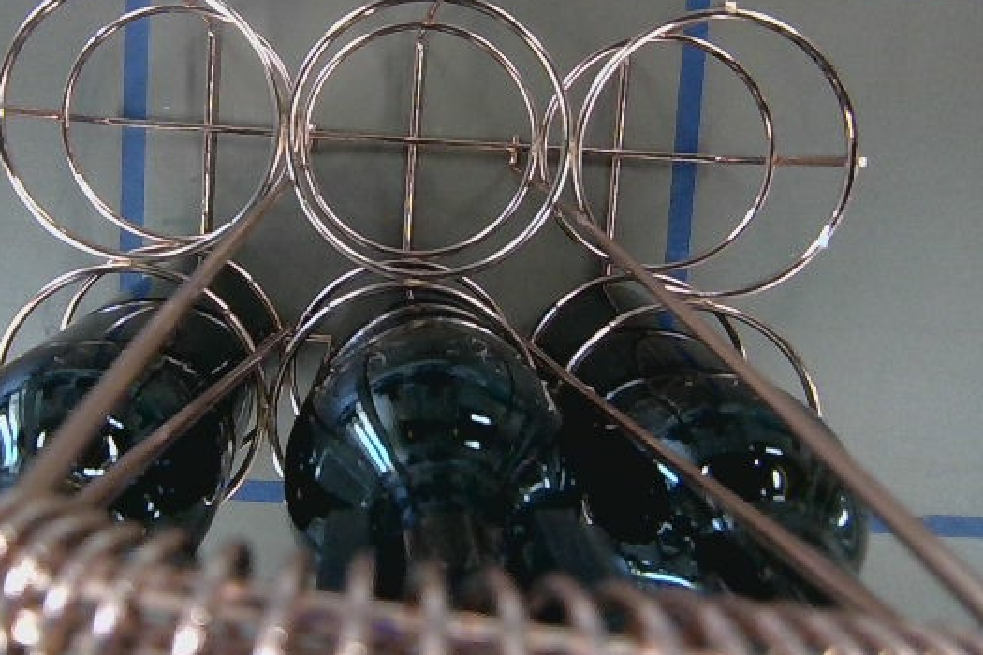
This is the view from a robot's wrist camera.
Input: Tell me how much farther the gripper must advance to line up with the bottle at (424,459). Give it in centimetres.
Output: 1.7 centimetres
